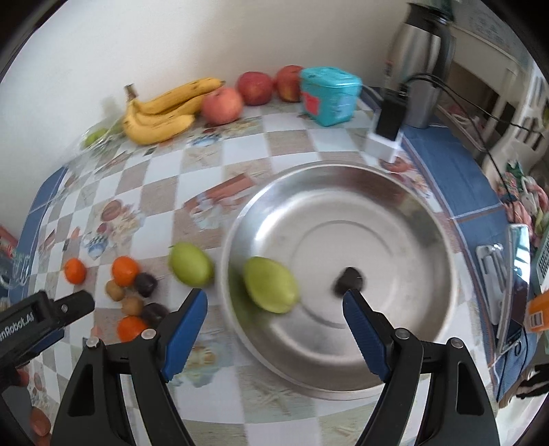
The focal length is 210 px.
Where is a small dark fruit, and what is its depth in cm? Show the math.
Location: (349, 281)
Edge pixels: (332, 286), (363, 276)
Span in the image = √((363 - 332)² + (286 - 276)²) = 33 px
Real span ≈ 2.9 cm
Depth = focal length × real span / span in the image = 210 × 2.9 / 33 = 18.5 cm
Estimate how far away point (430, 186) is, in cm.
23.5
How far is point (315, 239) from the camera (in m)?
0.214
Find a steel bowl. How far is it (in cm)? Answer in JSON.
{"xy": [394, 191], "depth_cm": 20.6}
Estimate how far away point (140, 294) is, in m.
0.186
